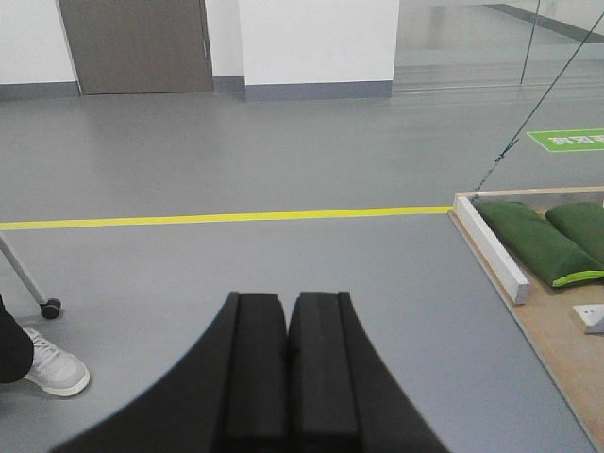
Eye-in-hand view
* **camera-to-pixel [289, 188] distance:** 2.02 m
* **dist pixel [84, 381] to pixel [458, 323]:** 0.99 m
* **distance camera to pixel [142, 411]:** 0.08 m
* **depth to pixel [259, 288]:** 1.45 m
* **pixel [458, 323] depth value:** 1.31 m
* **pixel [84, 381] depth (from camera):** 1.16 m
